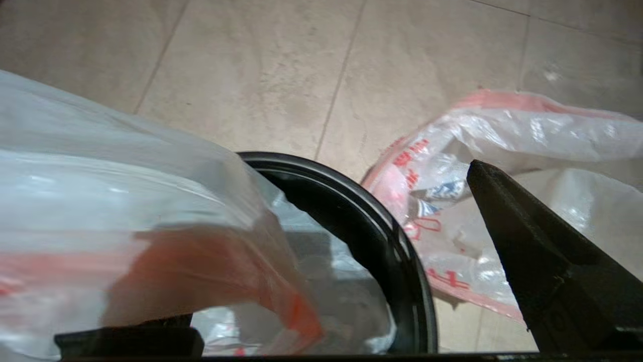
90 cm: is the point at [454, 302] farther than that from the camera? Write 1 for yes and 0 for no. 0
What depth does the camera see the point at [366, 168] at? A rough figure will do. approx. 47 cm
The point at [449, 342]: less than 30 cm from camera? Write 1 for yes and 0 for no. 0
How far does the point at [449, 342] sit from the point at [366, 168]? A rough figure will do. approx. 25 cm
